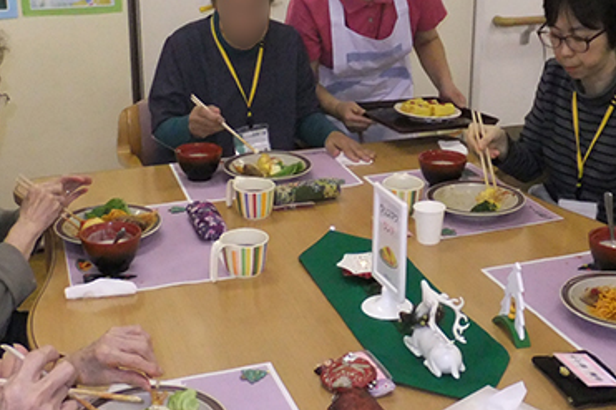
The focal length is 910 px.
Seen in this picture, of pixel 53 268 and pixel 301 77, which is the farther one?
pixel 301 77

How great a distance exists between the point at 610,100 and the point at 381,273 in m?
1.06

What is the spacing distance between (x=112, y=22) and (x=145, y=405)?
2.81 m

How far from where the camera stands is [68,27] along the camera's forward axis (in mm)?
3915

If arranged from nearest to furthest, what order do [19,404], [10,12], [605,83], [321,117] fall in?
[19,404]
[605,83]
[321,117]
[10,12]

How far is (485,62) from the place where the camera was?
15.1 feet

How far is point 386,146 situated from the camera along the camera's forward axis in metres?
2.89

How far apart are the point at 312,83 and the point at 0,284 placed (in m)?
1.51

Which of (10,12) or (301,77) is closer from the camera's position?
(301,77)

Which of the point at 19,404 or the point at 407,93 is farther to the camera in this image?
the point at 407,93

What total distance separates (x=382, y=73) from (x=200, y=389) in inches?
84.5

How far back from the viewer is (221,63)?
2943mm

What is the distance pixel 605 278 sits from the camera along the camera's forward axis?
184cm

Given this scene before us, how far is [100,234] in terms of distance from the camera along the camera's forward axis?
6.41 feet

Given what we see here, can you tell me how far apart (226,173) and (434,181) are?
58cm

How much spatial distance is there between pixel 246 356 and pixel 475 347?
16.0 inches

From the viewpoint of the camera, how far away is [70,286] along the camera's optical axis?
190 cm

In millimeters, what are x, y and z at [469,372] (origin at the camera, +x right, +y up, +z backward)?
(273, -284, -1538)

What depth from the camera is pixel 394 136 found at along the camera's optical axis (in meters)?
3.28

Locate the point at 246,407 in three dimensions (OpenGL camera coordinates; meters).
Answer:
(-0.10, -0.32, -1.45)

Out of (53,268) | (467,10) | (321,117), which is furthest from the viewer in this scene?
(467,10)

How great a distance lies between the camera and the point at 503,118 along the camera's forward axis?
4.73 m

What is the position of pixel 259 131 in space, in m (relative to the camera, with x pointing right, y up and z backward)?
(-0.15, 0.22, -2.83)
